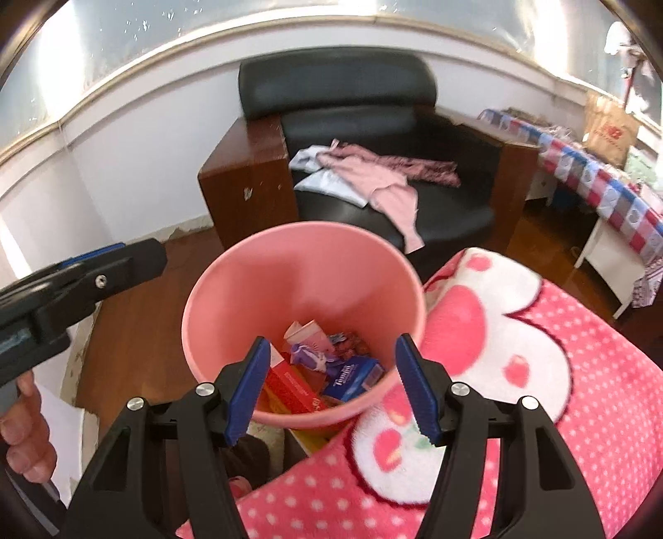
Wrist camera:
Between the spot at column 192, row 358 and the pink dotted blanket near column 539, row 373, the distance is 31.5 cm.
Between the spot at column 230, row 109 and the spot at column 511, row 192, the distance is 115.7 cm.
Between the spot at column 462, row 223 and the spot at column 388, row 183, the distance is 22.7 cm.
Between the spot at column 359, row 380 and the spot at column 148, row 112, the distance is 135.4 cm.
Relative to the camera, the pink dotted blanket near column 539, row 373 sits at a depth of 17.0 cm.
